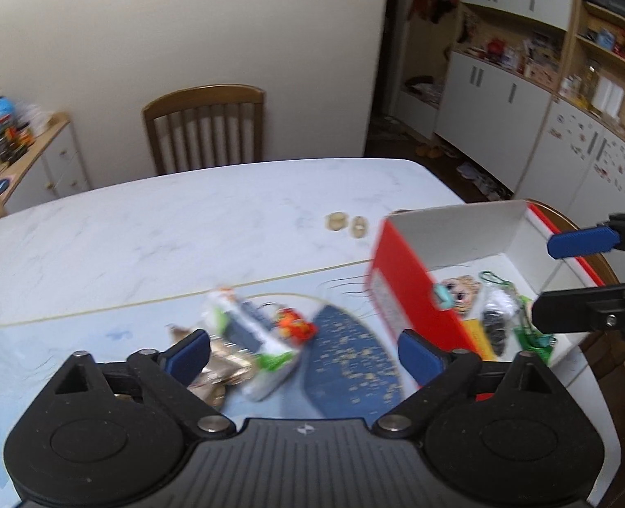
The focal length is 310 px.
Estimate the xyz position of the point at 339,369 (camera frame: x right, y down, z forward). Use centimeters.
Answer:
(2.8, 11.6, 29.4)

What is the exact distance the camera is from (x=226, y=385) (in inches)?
10.59

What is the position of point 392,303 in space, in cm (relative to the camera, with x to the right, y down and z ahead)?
(8.4, 5.1, 31.3)

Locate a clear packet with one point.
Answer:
[250, 322]

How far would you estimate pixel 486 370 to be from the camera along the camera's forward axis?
0.088m

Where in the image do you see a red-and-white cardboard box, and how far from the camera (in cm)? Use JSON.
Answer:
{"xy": [406, 281], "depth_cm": 28.0}

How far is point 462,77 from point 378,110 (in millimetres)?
1142

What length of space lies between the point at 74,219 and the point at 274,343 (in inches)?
17.50

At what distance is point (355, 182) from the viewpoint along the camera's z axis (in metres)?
0.550

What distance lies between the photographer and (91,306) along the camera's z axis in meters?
0.311

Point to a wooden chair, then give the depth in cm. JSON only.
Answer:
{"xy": [205, 127], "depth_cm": 104.5}

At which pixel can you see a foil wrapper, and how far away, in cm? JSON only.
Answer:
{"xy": [222, 368], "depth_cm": 25.0}

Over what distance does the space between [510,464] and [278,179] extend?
1.757 feet

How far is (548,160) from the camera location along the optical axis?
1421mm

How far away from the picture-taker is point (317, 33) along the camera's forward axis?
0.960 m

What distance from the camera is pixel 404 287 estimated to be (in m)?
0.286

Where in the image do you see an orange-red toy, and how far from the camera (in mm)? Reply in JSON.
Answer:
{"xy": [296, 327], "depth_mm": 300}

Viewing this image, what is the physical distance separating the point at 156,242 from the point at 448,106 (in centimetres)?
249.1

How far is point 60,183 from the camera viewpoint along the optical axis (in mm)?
748

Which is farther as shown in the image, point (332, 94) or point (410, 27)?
point (410, 27)

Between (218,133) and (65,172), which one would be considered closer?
(65,172)

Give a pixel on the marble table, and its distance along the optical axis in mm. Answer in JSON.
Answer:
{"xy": [185, 224], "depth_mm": 433}
